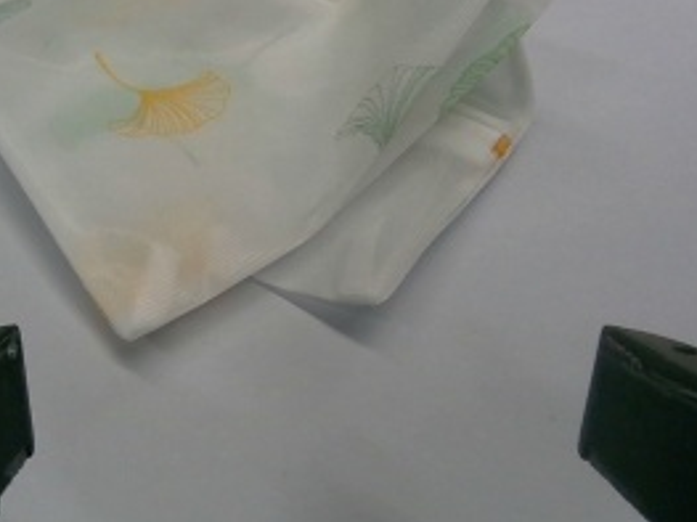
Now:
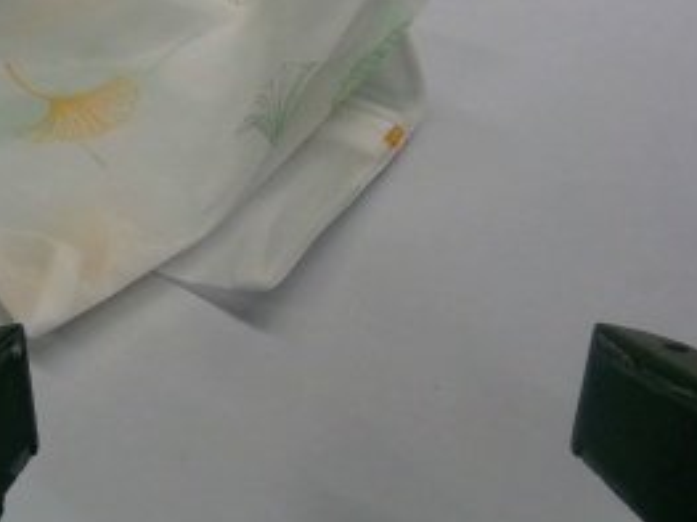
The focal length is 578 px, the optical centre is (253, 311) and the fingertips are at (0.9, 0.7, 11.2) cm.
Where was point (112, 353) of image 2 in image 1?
[209, 362]
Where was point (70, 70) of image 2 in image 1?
[160, 62]
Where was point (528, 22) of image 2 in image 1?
[640, 29]
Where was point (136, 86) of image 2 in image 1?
[227, 82]
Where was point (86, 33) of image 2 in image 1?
[177, 25]
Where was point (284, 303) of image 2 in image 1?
[390, 318]
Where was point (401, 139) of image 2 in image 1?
[508, 149]
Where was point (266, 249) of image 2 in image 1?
[372, 261]
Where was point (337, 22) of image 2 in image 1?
[456, 24]
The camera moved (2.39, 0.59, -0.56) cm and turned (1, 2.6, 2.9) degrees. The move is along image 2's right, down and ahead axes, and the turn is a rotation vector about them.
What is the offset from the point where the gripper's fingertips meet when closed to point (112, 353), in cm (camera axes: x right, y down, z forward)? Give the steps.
Same point in image 1: (209, 362)
Lens distortion: small
With the camera's turn undone = (209, 362) rotated by (-1, -2.6, -2.9) degrees = (185, 375)
Shift in x = 185 − 112 = 73 px
Pixels from centre = 185 − 253 = -68 px
Depth = (focal length × move right − pixels from centre × move ahead) / shift = (578 × 2.39 − (-68) × (-0.56)) / 73 = (1381.42 − 38.08) / 73 = 1343.34 / 73 = 18.4 cm
Right of the camera = (x − centre x) × depth / focal length = (112 − 253) × 18.4 / 578 = -4.5 cm
Down from the camera = (y − centre y) × depth / focal length = (353 − 311) × 18.4 / 578 = 1.3 cm
Offset = (right, down, depth) − fingertips = (-4.5, 1.3, 18.4) − (0.9, 0.7, 11.2) = (-5.4, 0.6, 7.2) cm
Between the fingers? no
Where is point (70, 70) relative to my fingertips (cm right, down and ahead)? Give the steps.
Same point in image 1: (160, 62)
Lens distortion: small
With the camera's turn undone = (160, 62) rotated by (-1, -2.6, -2.9) degrees = (121, 77)
Shift in x = 121 − 70 = 51 px
Pixels from centre = 121 − 253 = -132 px
Depth = (focal length × move right − pixels from centre × move ahead) / shift = (578 × 2.39 − (-132) × (-0.56)) / 51 = (1381.42 − 73.92) / 51 = 1307.5 / 51 = 25.6 cm
Right of the camera = (x − centre x) × depth / focal length = (70 − 253) × 25.6 / 578 = -8.1 cm
Down from the camera = (y − centre y) × depth / focal length = (70 − 311) × 25.6 / 578 = -10.7 cm
Offset = (right, down, depth) − fingertips = (-8.1, -10.7, 25.6) − (0.9, 0.7, 11.2) = (-9.0, -11.4, 14.4) cm
Between the fingers? no
